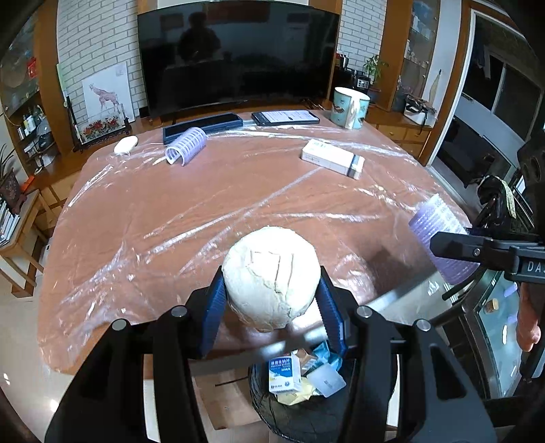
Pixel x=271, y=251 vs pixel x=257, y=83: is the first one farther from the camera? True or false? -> false
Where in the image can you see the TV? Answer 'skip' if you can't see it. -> x=238, y=55
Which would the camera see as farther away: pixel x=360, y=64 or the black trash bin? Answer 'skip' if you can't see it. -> pixel x=360, y=64
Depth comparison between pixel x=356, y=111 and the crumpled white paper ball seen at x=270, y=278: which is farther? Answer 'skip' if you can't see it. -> pixel x=356, y=111
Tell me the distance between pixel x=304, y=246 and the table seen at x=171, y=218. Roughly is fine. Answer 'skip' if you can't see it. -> approximately 179 mm
